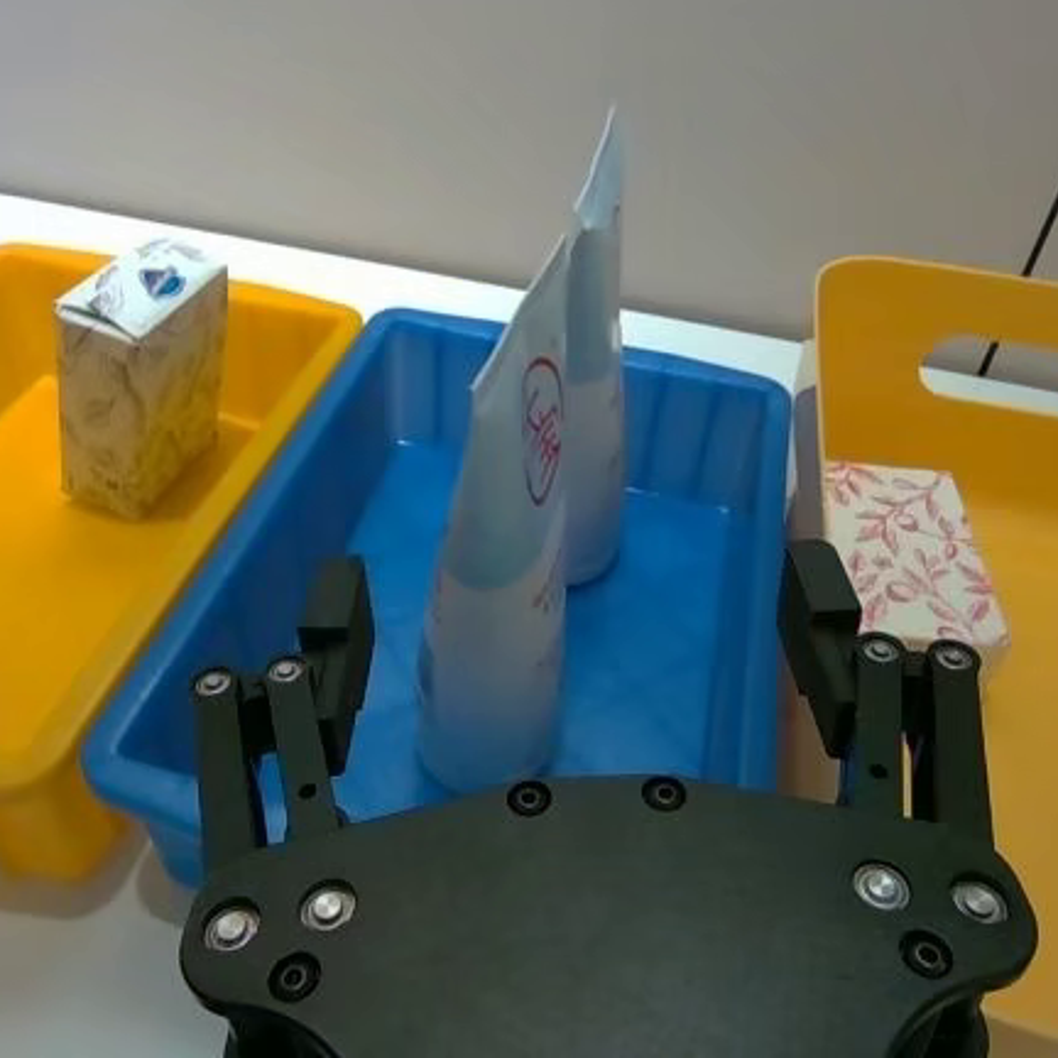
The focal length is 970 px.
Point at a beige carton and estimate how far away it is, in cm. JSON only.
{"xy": [138, 373], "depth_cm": 34.2}
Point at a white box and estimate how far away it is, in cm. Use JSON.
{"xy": [909, 557], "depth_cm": 38.2}
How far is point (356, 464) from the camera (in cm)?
39.8
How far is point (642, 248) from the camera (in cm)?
55.9
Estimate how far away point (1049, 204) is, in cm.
49.8
